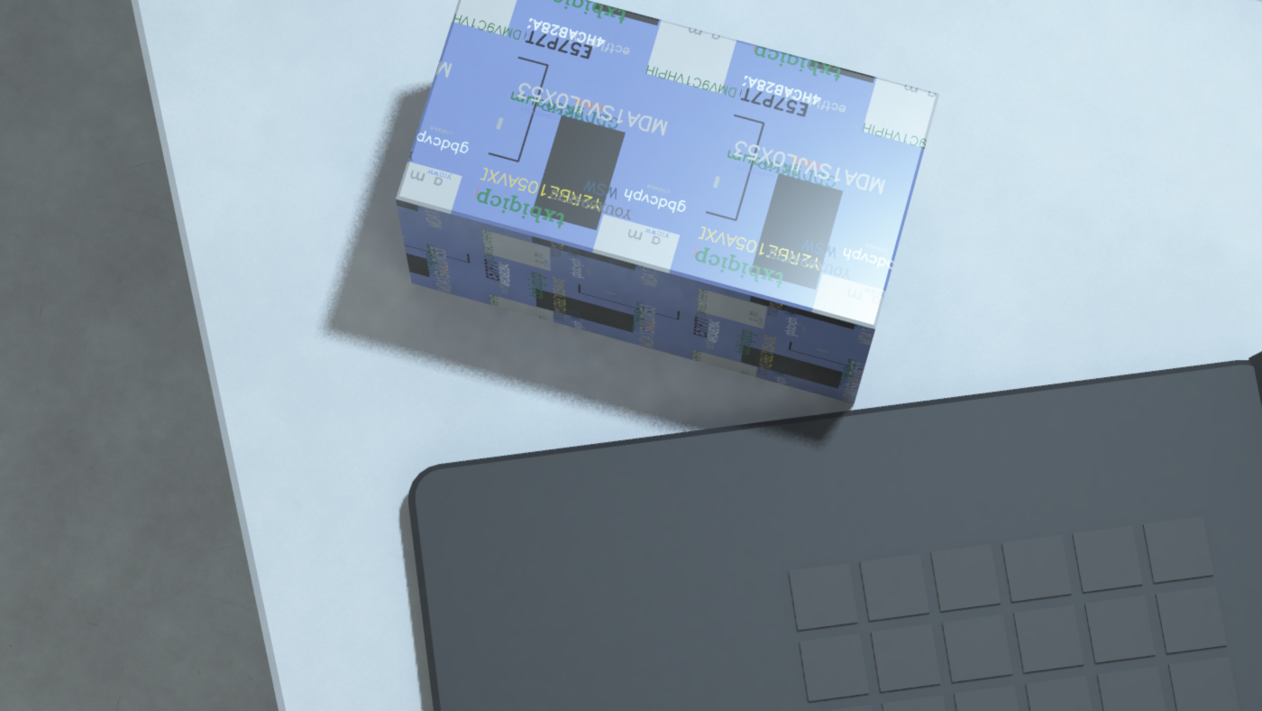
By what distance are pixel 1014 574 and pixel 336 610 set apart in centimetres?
18.0

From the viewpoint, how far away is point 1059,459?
2.908 ft

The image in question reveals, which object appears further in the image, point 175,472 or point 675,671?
point 175,472

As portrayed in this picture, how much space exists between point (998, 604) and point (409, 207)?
187mm

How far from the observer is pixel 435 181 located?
84.0 cm

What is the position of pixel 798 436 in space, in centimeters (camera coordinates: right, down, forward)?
(4.5, 2.2, 88.8)

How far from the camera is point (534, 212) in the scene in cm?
83.8

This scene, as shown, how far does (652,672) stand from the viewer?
870 mm

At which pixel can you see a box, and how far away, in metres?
(663, 187), 0.840 metres

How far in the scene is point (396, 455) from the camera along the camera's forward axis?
898 mm

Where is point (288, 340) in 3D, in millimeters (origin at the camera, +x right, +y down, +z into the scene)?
(-93, -4, 906)

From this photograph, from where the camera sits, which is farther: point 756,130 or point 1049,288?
point 1049,288

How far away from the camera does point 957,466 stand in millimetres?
886

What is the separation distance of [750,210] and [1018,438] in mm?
106

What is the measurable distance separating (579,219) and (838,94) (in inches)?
2.92

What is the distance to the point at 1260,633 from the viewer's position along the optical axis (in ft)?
2.868

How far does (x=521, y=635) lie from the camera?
87.2 cm
